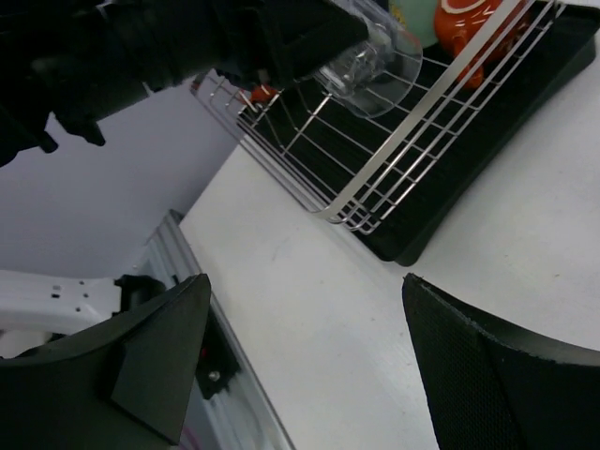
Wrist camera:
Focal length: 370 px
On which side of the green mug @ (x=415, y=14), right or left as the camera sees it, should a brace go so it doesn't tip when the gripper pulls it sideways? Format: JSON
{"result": "left"}
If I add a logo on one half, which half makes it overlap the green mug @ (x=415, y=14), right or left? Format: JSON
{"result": "right"}
